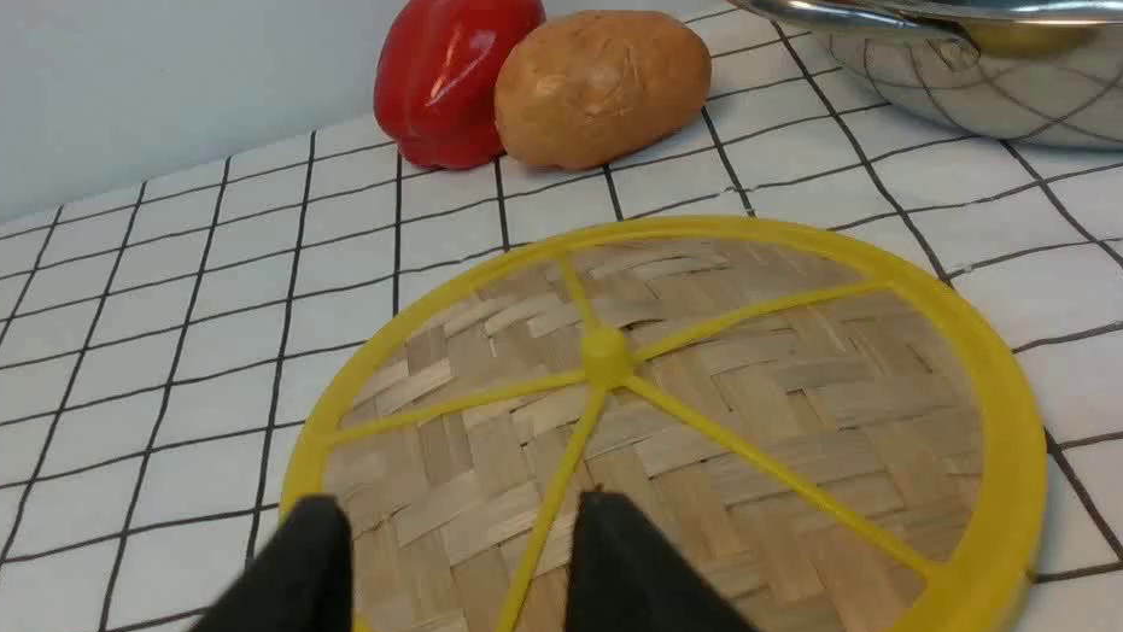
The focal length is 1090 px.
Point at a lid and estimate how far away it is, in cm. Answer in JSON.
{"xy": [660, 434], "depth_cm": 30.1}
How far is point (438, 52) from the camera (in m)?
0.482
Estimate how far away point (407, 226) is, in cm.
48.4
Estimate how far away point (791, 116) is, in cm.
46.4
